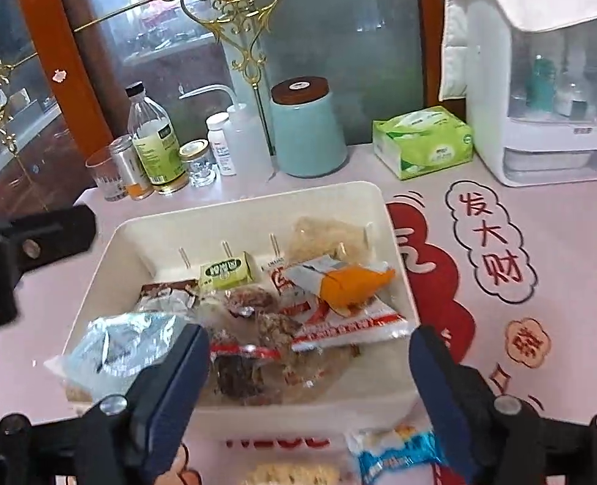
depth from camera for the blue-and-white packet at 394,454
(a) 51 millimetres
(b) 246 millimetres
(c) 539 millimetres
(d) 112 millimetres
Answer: (b)
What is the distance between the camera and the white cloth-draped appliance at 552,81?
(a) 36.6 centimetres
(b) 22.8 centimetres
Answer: (a)
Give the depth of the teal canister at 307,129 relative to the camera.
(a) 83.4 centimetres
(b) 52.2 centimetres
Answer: (b)
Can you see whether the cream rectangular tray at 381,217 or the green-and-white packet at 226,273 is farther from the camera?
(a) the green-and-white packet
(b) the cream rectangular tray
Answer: (a)
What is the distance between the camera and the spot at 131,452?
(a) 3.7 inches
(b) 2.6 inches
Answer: (b)
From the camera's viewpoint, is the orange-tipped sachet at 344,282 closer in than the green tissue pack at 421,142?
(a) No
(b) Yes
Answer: (b)
